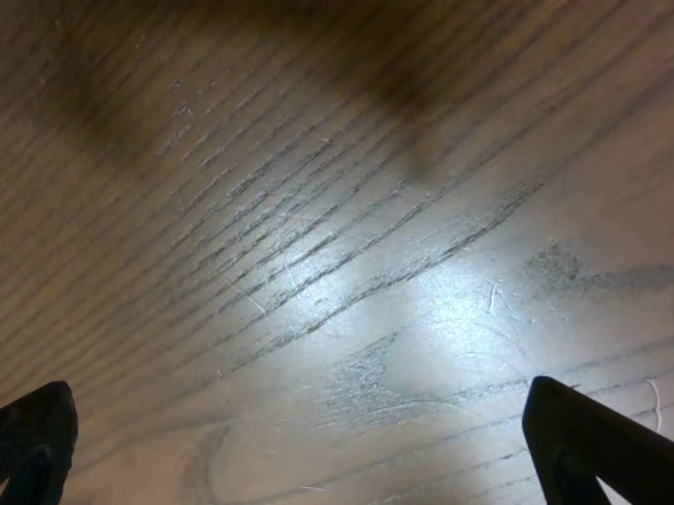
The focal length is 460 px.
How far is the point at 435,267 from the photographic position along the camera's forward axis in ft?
0.466

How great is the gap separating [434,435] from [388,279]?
72 millimetres

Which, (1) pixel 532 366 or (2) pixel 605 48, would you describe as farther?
(1) pixel 532 366

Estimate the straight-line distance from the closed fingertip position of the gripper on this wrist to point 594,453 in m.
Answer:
0.053

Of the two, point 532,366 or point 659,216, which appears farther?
point 532,366

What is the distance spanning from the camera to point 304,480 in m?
0.188

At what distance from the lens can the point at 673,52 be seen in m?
0.115

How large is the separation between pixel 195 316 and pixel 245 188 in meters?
0.049

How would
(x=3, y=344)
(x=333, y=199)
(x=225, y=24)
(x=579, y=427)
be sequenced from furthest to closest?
(x=3, y=344) → (x=333, y=199) → (x=225, y=24) → (x=579, y=427)

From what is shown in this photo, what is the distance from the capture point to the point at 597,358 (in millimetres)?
159

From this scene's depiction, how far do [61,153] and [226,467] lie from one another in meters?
0.136

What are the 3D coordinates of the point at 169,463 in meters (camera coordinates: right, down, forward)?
(-0.070, 0.088, 0.184)

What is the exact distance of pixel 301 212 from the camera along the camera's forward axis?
133mm

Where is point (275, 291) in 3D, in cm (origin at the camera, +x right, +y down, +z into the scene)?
(-2.0, 1.2, 14.5)

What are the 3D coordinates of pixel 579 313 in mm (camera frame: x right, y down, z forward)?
(76, 19, 150)

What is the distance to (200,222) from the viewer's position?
0.134 m

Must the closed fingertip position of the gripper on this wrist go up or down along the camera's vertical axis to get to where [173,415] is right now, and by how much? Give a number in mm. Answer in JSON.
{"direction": "down", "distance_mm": 29}

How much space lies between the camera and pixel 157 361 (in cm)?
15.8

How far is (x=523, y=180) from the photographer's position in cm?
13.0

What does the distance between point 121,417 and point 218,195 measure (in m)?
0.104

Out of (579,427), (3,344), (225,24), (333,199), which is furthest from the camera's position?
(3,344)

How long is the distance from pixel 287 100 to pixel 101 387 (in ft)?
0.416

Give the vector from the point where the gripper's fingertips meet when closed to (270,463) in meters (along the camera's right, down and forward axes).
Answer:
(-0.019, 0.051, 0.089)

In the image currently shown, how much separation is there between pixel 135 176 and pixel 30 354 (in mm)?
86

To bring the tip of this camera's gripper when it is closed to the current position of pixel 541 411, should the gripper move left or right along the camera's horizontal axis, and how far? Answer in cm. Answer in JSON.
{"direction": "right", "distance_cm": 4.8}

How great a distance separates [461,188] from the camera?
13.0 cm
